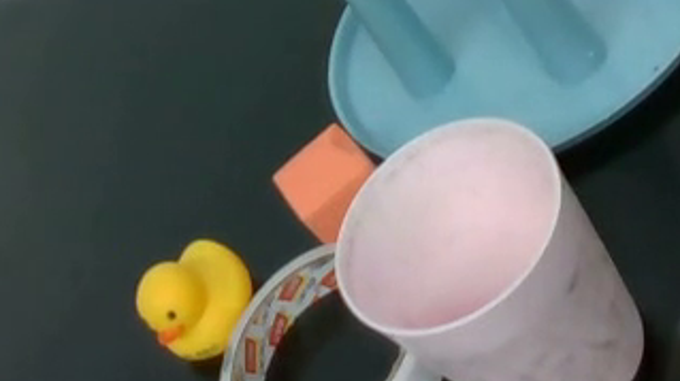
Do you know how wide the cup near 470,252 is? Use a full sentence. The true width of the cup near 470,252 is 2.2 inches.
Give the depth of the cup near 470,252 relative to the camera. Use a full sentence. The camera is separated from the cup near 470,252 by 14.1 inches.
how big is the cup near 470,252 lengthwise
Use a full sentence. Along its longest axis, the cup near 470,252 measures 3.3 inches.
